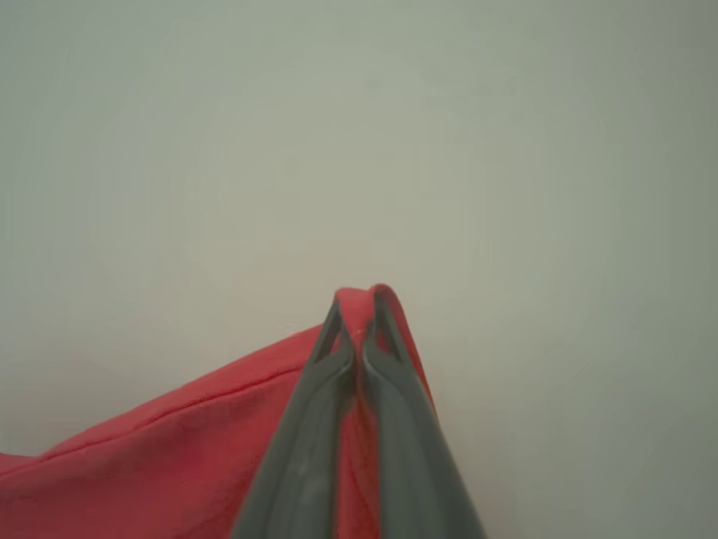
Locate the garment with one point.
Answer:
(155, 457)

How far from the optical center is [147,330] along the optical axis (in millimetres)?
448

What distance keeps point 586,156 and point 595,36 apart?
8.4 centimetres

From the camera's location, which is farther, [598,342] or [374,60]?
[374,60]

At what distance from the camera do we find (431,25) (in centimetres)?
29.9

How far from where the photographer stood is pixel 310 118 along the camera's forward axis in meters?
0.34

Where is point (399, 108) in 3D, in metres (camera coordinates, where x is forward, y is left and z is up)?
(0.318, -0.035, 0.135)

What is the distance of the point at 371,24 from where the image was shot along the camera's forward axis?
12.28 inches

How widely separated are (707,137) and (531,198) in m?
0.12

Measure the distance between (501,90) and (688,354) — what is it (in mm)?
253

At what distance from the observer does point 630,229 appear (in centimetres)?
27.3

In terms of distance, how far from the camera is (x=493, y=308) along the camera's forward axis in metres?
0.31

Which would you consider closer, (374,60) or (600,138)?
(600,138)

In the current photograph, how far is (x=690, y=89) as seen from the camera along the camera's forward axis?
0.816 feet

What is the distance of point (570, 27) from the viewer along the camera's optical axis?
268mm

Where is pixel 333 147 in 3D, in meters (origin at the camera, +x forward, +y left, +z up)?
(0.342, 0.022, 0.110)
